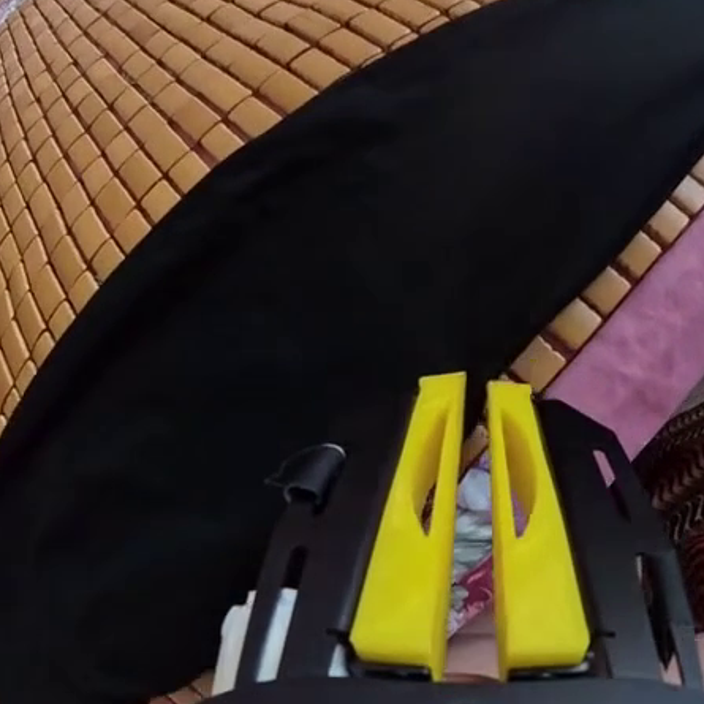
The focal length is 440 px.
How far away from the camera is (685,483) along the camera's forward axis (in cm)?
47.6

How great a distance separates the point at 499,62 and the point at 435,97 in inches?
2.35

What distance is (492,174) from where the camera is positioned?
26.9cm

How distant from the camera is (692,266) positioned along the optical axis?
9.46 inches

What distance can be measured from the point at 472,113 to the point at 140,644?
0.454 meters

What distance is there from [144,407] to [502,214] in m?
0.268

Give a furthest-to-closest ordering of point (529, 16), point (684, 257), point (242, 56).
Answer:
point (242, 56)
point (529, 16)
point (684, 257)

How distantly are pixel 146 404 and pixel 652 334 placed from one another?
0.345 m

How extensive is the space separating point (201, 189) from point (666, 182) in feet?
1.094

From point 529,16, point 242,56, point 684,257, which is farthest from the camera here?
point 242,56

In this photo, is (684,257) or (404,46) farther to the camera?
(404,46)

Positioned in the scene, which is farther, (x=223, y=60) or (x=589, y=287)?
(x=223, y=60)

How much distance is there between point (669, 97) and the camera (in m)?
0.249

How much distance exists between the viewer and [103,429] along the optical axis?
0.992ft

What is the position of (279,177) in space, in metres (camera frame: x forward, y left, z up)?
(0.307, 0.056, 0.121)

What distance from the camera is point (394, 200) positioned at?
0.926 ft

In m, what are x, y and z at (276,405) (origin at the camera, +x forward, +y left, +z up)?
(0.276, 0.047, -0.032)

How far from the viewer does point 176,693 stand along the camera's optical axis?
0.952 feet

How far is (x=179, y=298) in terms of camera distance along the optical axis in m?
0.305

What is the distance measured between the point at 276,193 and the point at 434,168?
109 mm

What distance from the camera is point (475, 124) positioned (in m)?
0.279

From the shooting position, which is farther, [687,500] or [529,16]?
[687,500]

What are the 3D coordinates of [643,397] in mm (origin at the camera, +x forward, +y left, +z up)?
(256, -195, -30)
